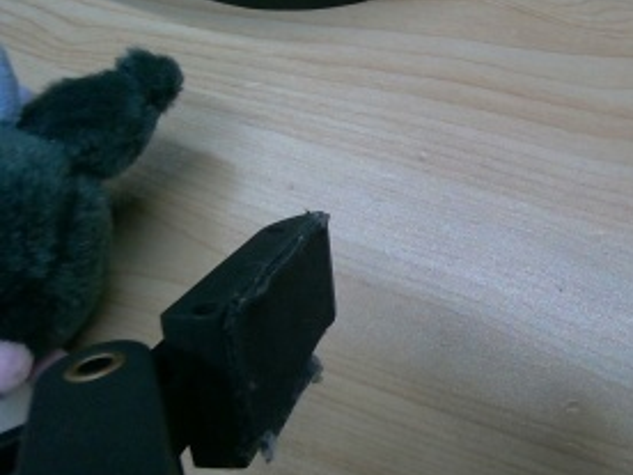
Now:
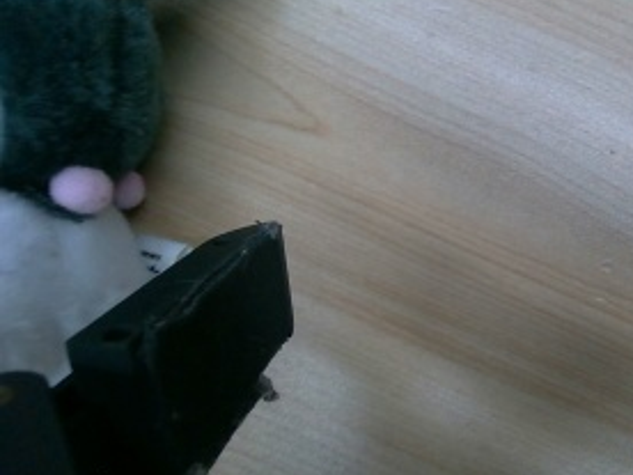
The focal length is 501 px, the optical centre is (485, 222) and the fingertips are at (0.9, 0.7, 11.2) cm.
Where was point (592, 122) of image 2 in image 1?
[537, 264]
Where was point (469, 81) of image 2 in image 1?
[415, 237]
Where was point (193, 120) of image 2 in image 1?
[137, 294]
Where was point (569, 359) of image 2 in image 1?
out of view
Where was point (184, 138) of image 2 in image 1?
[124, 313]
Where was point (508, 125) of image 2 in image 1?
[456, 273]
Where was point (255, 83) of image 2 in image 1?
[206, 254]
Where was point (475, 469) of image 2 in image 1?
out of view
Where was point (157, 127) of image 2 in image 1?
[95, 300]
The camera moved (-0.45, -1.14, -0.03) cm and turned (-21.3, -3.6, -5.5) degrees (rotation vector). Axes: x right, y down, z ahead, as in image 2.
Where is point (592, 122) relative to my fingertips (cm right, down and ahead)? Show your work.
In image 1: (537, 264)
Lens distortion: small
Without the rotation = (537, 264) rotated by (21.3, 3.6, 5.5) degrees = (577, 80)
Parallax in y = 80 - 122 = -42 px
Pixels from centre = 80 - 222 = -142 px
Depth = (focal length · move down - pixels from centre · move ahead) / parallax = (501 · (-1.14) - (-142) · (-0.03)) / (-42) = (-571.14 - 4.26) / (-42) = -575.4 / (-42) = 13.7 cm
Right of the camera = (x - centre x) · depth / focal length = (592 - 485) · 13.7 / 501 = 2.9 cm
Down from the camera = (y - centre y) · depth / focal length = (122 - 222) · 13.7 / 501 = -2.7 cm
From the fingertips = (right, down, depth) - fingertips = (2.9, -2.7, 13.7) - (0.9, 0.7, 11.2) = (2.0, -3.4, 2.5) cm
Between the fingers? no
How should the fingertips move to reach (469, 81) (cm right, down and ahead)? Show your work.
In image 1: (415, 237)
Lens distortion: small
Without the rotation = (415, 237) rotated by (21.3, 3.6, 5.5) degrees = (452, 39)
Parallax in y = 39 - 81 = -42 px
Pixels from centre = 39 - 222 = -183 px
Depth = (focal length · move down - pixels from centre · move ahead) / parallax = (501 · (-1.14) - (-183) · (-0.03)) / (-42) = (-571.14 - 5.49) / (-42) = -576.63 / (-42) = 13.7 cm
Right of the camera = (x - centre x) · depth / focal length = (469 - 485) · 13.7 / 501 = -0.4 cm
Down from the camera = (y - centre y) · depth / focal length = (81 - 222) · 13.7 / 501 = -3.9 cm
From the fingertips = (right, down, depth) - fingertips = (-0.4, -3.9, 13.7) - (0.9, 0.7, 11.2) = (-1.3, -4.6, 2.5) cm
Between the fingers? no
